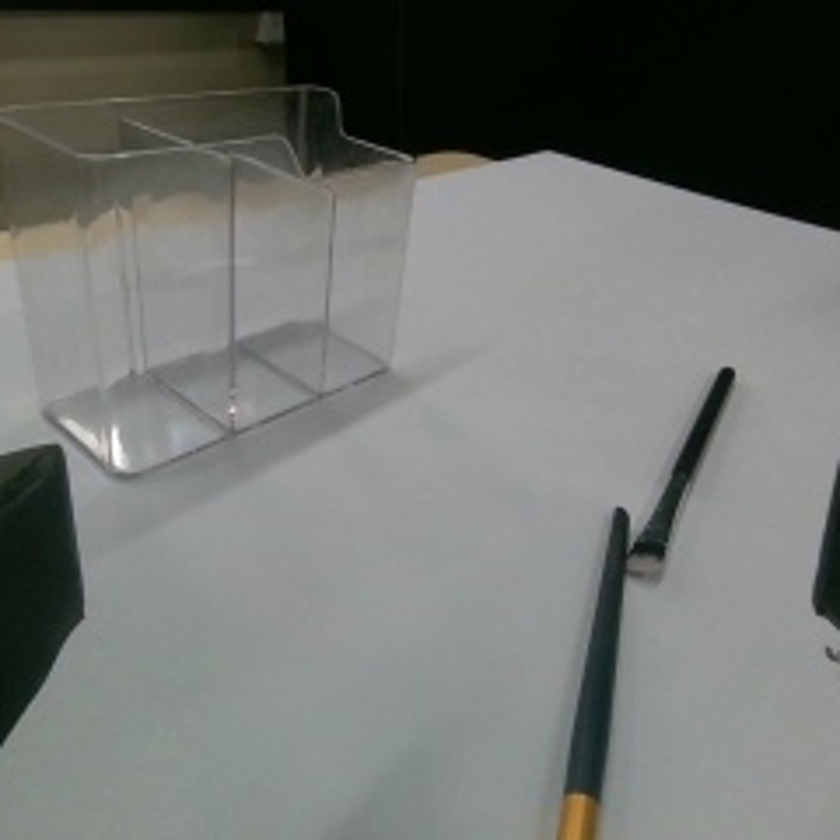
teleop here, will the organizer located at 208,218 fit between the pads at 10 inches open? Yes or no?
Yes.
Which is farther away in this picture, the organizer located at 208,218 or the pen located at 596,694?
The organizer.
